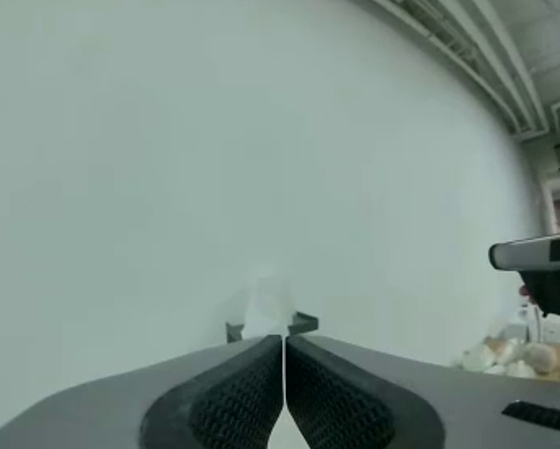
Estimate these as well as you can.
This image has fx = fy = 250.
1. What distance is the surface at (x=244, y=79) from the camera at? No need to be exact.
0.58 meters.
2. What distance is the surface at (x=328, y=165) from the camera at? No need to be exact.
0.68 meters.
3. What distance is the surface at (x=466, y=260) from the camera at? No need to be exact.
1.05 meters.
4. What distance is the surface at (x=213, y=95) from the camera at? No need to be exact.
0.53 meters.
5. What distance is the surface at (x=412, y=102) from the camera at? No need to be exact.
1.03 meters.
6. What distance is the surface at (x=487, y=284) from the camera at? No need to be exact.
1.18 meters.
